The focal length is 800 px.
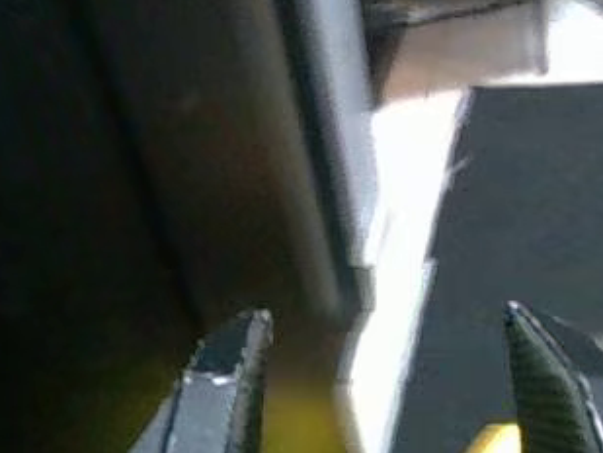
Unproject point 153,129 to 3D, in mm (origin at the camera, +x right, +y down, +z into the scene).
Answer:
(-45, -29, 240)

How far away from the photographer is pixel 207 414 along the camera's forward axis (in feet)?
0.270

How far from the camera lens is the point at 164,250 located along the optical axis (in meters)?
0.248

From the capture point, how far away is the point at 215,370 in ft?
0.292

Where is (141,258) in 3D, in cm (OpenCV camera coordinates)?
(-4.8, 1.0, 23.6)

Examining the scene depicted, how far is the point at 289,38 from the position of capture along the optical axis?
1006 millimetres

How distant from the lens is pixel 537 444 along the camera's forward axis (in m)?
0.096

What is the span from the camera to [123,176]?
226mm

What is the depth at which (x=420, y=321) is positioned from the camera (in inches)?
50.19

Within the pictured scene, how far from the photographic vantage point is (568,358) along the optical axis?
0.298 feet

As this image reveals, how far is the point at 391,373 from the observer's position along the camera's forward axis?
3.953 feet
